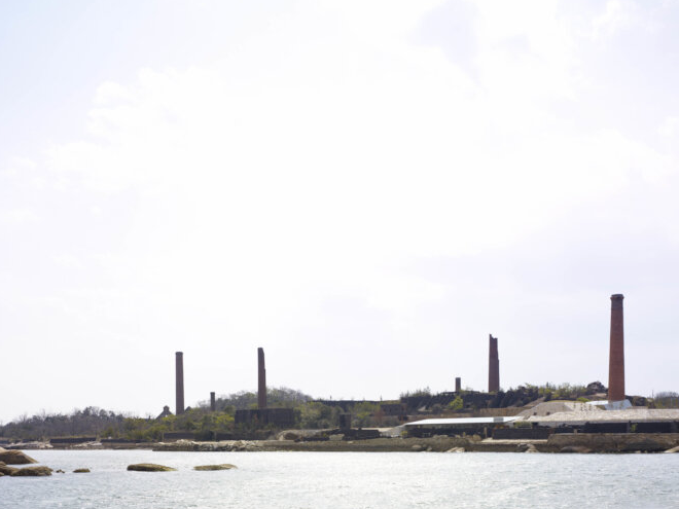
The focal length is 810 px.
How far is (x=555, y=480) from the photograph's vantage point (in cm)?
5441

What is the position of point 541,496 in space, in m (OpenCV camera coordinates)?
(11.11, 13.32, 44.77)

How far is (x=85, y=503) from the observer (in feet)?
145

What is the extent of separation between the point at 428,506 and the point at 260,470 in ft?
113

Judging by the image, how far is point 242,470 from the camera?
74.1 m

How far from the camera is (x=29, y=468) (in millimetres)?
67283

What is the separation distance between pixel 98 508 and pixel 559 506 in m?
23.2

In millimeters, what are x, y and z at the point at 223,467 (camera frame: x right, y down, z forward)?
(-10767, 19832, 75038)

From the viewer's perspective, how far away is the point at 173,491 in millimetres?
51803

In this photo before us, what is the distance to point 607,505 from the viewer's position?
3952 cm

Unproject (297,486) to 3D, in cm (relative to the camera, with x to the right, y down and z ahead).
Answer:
(-281, 1568, 5445)

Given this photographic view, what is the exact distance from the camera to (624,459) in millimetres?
77162

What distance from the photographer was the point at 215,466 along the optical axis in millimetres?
74774

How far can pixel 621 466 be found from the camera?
219 ft
